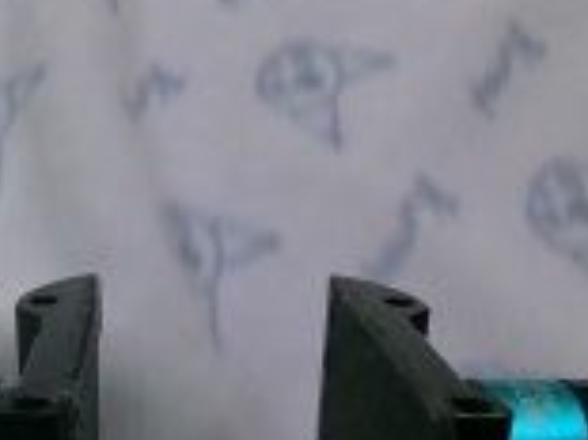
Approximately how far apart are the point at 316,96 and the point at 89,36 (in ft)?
0.173

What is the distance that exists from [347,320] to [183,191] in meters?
0.073

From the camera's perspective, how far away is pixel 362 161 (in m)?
0.173

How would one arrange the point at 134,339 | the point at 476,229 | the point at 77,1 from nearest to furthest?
the point at 134,339 → the point at 476,229 → the point at 77,1

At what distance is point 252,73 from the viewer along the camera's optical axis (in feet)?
0.605

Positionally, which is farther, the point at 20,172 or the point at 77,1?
the point at 77,1

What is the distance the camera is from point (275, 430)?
0.136 metres

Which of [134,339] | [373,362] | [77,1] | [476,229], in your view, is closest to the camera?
[373,362]

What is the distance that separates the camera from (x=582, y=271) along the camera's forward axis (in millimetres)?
164

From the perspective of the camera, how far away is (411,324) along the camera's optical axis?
9.6 centimetres

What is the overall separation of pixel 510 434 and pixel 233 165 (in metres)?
0.103

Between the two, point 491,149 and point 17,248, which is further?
point 491,149

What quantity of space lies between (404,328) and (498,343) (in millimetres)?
64

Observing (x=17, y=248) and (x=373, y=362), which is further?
(x=17, y=248)

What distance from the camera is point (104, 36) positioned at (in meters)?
0.186

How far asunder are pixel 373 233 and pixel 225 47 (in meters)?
0.057

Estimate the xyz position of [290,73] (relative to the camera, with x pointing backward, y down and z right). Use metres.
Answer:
(-0.186, -0.031, -0.002)

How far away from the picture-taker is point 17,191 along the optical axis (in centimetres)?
15.7

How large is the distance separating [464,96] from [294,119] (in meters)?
0.037

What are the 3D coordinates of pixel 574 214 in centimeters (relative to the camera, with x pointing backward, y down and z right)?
(-17.2, 0.0, 5.2)

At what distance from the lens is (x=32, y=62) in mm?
178

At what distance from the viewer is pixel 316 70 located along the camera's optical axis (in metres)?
0.188

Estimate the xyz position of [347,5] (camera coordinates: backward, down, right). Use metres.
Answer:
(-0.202, -0.049, 0.011)
